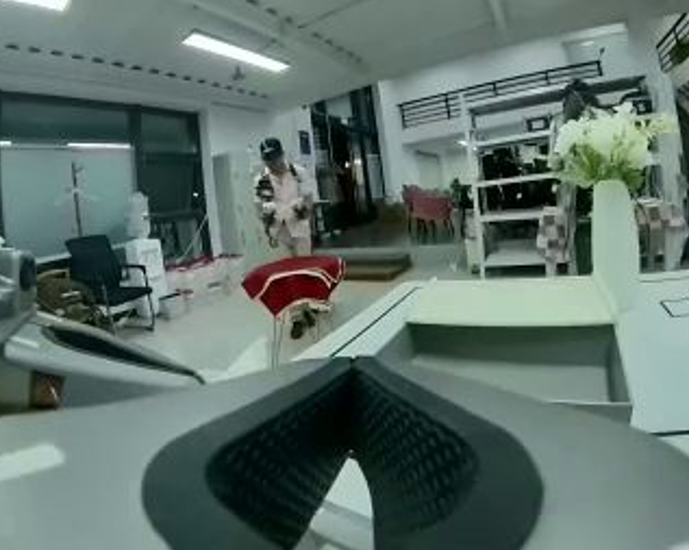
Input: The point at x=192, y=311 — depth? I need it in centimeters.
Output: About 342.2 cm.
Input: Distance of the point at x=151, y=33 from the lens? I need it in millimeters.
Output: About 2343 mm.
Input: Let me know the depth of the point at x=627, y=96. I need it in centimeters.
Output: About 206.1 cm.
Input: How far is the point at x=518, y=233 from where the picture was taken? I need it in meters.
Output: About 3.392 m.
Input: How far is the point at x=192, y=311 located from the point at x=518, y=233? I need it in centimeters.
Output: About 365.7 cm.
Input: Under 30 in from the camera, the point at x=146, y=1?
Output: No.
